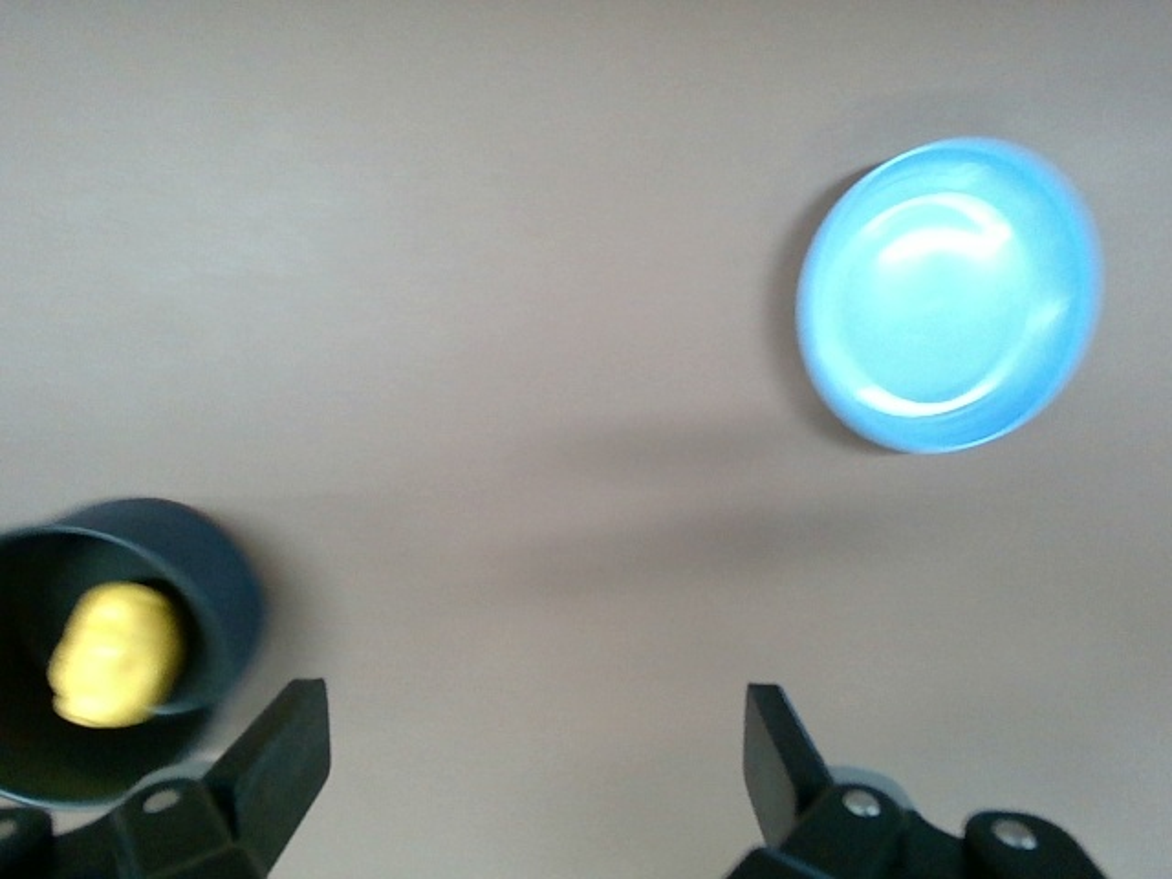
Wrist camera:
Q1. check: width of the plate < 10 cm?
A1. No.

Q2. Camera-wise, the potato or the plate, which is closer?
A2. potato

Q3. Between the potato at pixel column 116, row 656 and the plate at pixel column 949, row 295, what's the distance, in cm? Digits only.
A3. 56.6

